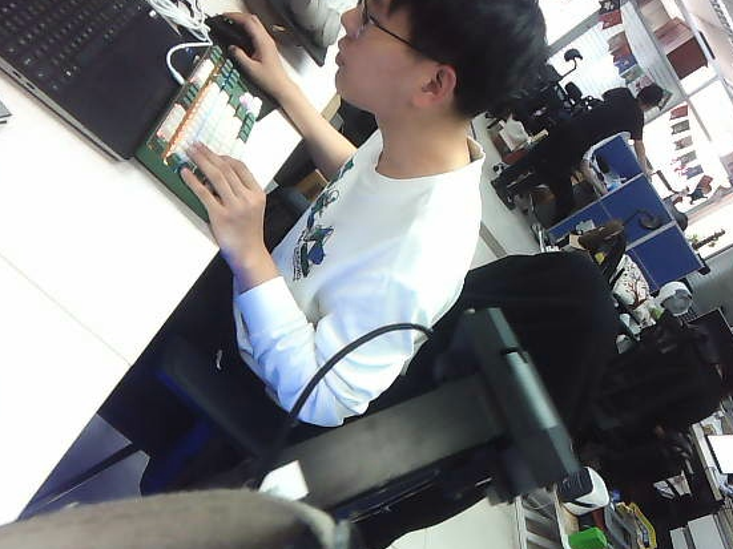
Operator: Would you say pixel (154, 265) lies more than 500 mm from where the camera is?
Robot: yes
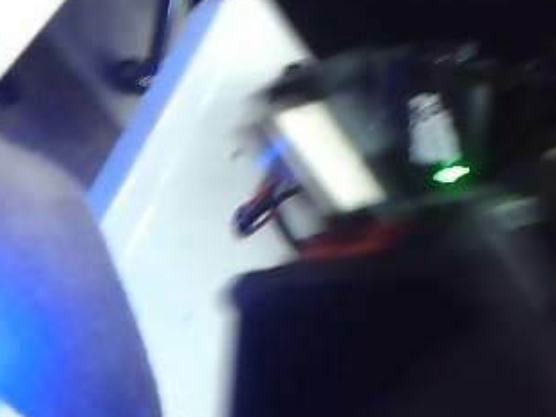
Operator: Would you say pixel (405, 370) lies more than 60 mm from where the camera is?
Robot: yes
